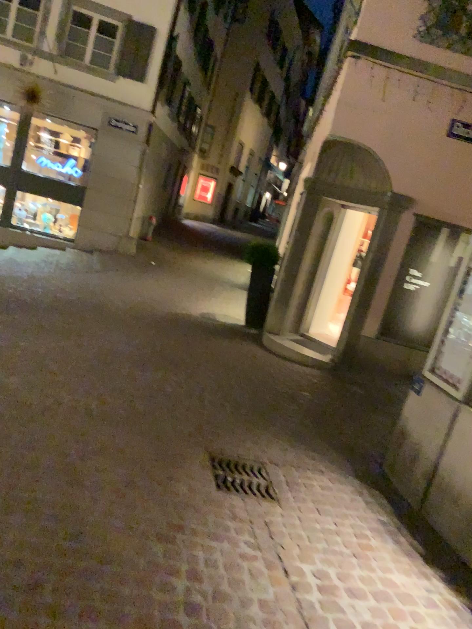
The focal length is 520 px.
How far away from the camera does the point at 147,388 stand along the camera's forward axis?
4344 mm

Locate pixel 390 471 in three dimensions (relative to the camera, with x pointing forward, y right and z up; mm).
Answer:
(3713, 1105, -1165)

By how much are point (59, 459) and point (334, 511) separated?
1584 mm

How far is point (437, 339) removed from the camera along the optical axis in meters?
3.64

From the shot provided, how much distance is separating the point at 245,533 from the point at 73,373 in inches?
88.6

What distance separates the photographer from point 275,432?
13.4ft

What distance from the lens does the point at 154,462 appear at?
3057 millimetres

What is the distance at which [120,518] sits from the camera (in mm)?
2365

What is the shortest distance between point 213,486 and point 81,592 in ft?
3.93

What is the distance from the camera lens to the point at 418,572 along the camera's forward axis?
2.59m

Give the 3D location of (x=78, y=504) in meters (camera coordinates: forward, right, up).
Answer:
(2.40, -0.72, -0.90)

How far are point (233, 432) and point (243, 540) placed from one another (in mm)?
1430

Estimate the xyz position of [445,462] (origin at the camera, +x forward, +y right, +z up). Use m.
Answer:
(3.19, 1.28, -0.94)

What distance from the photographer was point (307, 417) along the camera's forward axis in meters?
4.55

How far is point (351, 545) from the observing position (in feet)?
8.85

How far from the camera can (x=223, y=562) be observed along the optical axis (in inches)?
89.0
